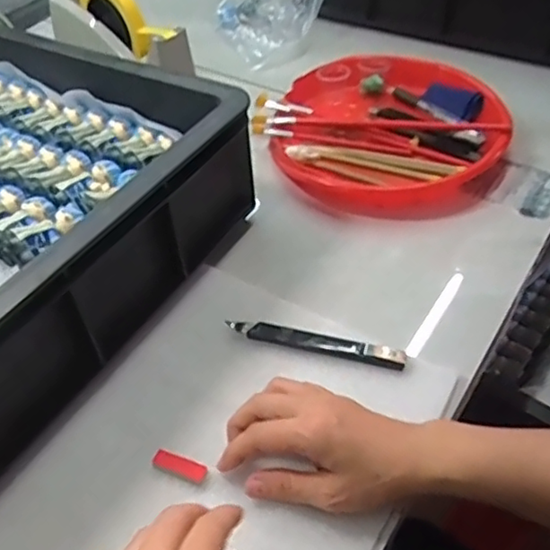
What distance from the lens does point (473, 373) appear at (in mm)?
471

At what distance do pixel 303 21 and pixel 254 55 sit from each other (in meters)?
0.08

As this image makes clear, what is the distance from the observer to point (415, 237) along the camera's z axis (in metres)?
0.58

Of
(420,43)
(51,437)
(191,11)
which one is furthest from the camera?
(191,11)

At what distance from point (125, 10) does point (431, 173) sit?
387 millimetres

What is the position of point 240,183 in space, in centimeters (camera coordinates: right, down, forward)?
(-3.2, -8.5, 57.8)

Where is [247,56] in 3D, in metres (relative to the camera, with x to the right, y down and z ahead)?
(-0.037, -0.288, 0.824)

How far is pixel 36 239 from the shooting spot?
18.29 inches

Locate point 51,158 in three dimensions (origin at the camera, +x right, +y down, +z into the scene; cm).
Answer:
(-19.6, -10.2, 54.4)

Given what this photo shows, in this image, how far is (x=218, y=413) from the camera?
17.43 inches

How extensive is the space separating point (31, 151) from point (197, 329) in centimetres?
22.3

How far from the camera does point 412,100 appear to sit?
28.71 inches

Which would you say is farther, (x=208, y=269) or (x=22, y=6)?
(x=22, y=6)

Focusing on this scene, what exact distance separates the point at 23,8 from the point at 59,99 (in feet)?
1.49

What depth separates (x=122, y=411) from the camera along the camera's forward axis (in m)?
0.45

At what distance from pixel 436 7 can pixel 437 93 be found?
0.523 ft

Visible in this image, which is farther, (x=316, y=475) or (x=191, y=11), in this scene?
(x=191, y=11)

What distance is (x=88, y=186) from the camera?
51.0cm

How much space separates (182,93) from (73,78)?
0.14m

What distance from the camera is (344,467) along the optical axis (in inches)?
14.53

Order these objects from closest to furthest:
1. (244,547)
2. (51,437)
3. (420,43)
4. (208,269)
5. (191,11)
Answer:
(244,547) < (51,437) < (208,269) < (420,43) < (191,11)

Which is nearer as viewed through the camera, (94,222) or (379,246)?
(94,222)

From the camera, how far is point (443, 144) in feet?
2.19
